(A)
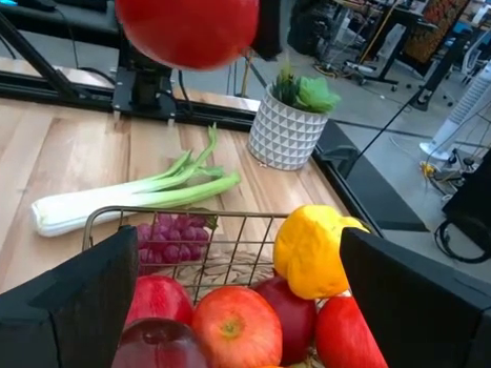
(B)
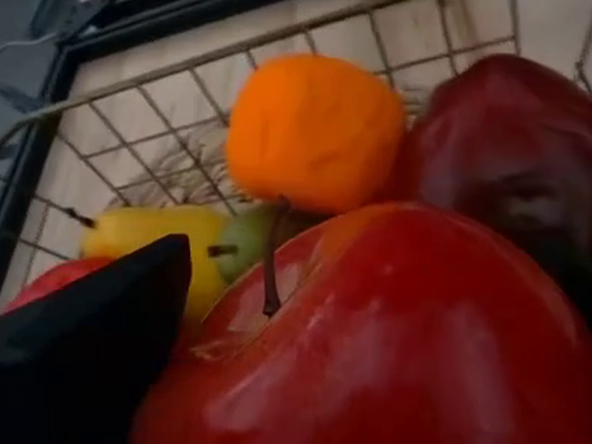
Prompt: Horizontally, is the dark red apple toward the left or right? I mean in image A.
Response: Left.

